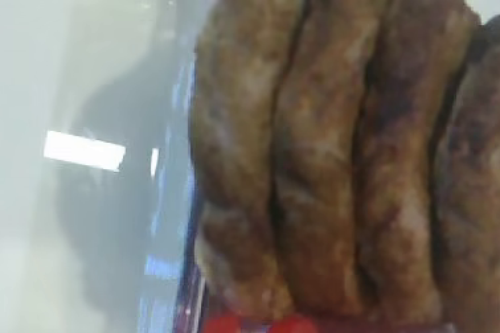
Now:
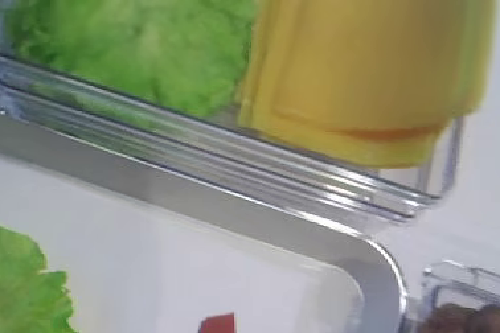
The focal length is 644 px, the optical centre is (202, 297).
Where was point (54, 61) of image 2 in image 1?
out of view
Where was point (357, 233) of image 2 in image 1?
out of view
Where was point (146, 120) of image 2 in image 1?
out of view
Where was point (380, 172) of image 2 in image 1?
out of view
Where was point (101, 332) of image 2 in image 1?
out of view
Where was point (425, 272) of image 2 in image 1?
out of view
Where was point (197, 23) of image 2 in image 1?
out of view
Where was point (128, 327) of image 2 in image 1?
out of view
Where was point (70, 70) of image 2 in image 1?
out of view
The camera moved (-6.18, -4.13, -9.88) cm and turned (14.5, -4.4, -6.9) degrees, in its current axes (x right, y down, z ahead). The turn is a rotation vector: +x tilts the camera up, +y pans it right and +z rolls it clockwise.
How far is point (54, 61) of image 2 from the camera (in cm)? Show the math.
Match in image 1: out of view, so can't triangulate
Depth by eye ≈ 26.2 cm
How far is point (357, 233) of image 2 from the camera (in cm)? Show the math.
Match in image 1: out of view, so can't triangulate
Depth by eye ≈ 29.4 cm
